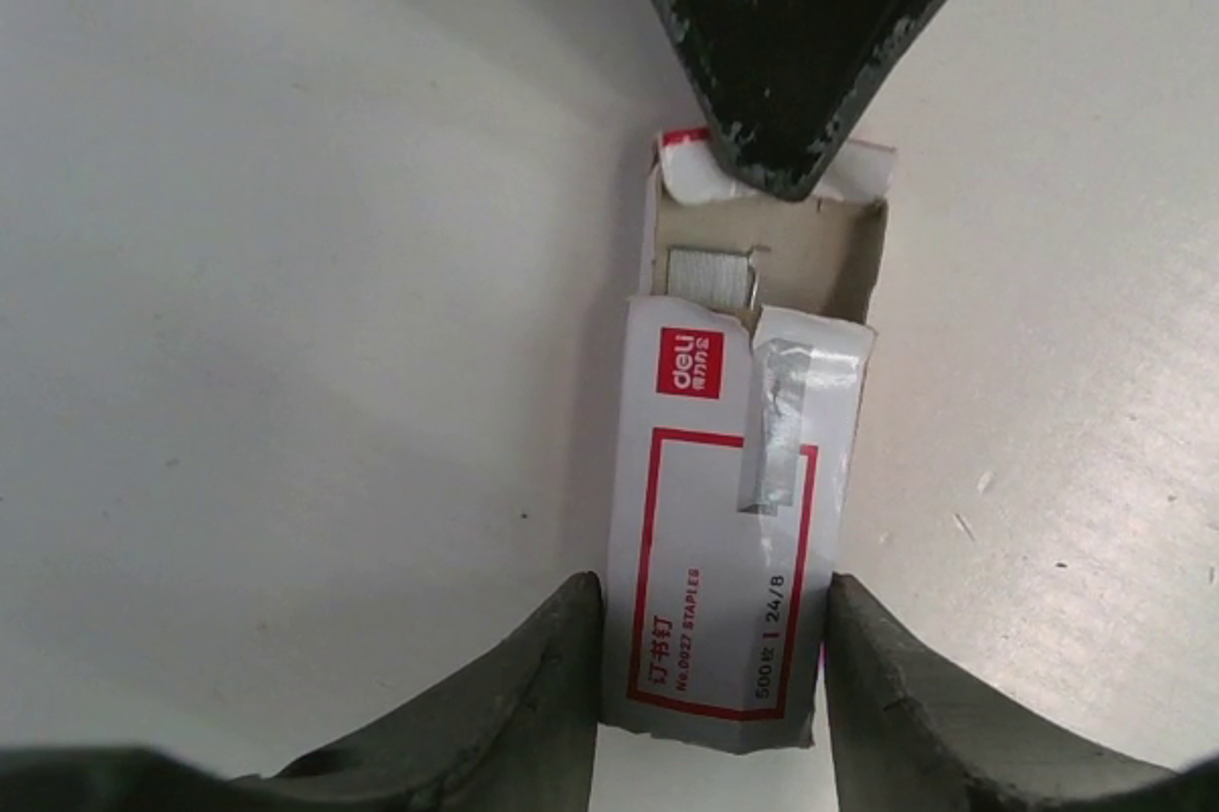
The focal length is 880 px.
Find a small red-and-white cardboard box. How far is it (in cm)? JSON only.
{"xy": [740, 375], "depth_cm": 12.9}
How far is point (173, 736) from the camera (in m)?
0.159
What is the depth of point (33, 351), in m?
0.150
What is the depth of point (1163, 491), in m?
0.150
